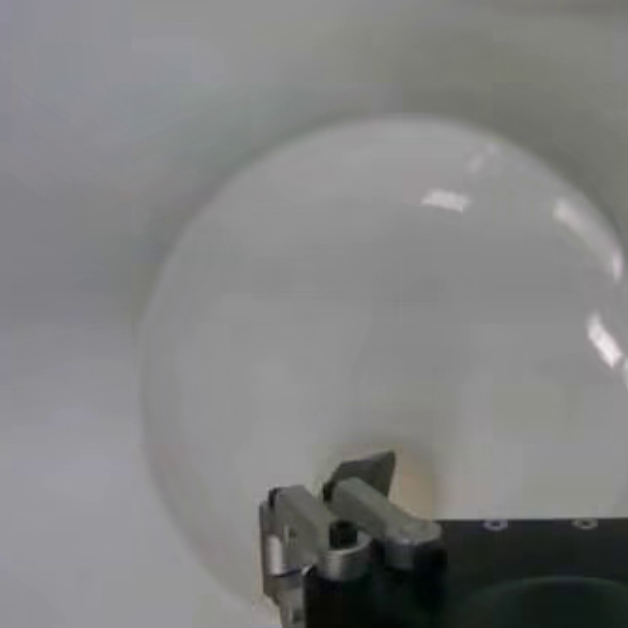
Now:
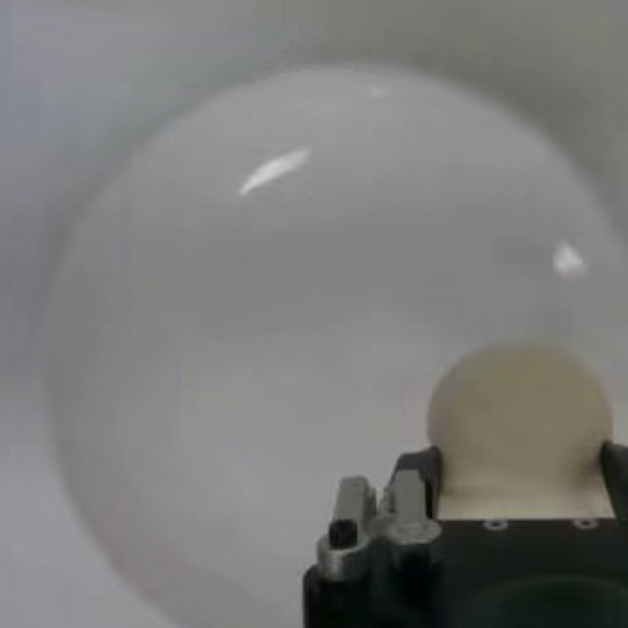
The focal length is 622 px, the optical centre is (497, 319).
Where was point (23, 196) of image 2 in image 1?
[135, 199]
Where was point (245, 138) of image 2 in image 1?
[329, 173]
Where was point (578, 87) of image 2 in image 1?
[616, 159]
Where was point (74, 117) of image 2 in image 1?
[186, 137]
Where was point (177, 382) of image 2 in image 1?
[241, 375]
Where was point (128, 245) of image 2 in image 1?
[219, 253]
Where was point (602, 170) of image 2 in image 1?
[627, 234]
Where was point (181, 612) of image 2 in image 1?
[219, 573]
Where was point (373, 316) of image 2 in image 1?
[414, 338]
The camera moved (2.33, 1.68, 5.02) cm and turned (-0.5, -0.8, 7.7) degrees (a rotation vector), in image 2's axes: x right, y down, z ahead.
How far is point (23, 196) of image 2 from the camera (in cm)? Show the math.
Match in image 1: (135, 199)
Lens distortion: too large to triangulate
Depth ~ 29.2 cm
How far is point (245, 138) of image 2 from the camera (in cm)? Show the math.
Match in image 1: (329, 173)
Lens distortion: small
With the camera's turn undone = (329, 173) rotated by (0.5, 0.8, -7.7) degrees = (320, 191)
Parallax in x = 320 - 245 = 75 px
Pixels from centre = 320 - 497 = -177 px
Depth = (focal length * move right - pixels from centre * move ahead) / parallax = (622 * 2.33 - (-177) * 5.02) / 75 = (1449.26 - (-888.54)) / 75 = 2337.8 / 75 = 31.2 cm
